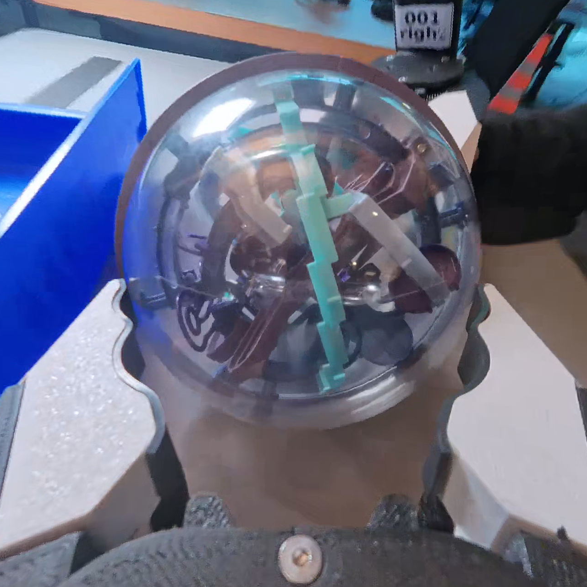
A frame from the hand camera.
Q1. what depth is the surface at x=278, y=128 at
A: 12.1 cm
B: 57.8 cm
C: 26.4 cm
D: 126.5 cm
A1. A: 12.1 cm

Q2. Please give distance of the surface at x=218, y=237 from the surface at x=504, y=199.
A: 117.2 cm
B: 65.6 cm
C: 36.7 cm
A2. C: 36.7 cm

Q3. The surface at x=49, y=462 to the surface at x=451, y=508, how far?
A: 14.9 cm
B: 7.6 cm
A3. B: 7.6 cm

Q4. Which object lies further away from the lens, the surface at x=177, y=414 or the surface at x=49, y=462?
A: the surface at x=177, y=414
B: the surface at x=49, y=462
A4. A: the surface at x=177, y=414

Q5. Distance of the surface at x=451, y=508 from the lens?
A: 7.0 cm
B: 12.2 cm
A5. A: 7.0 cm

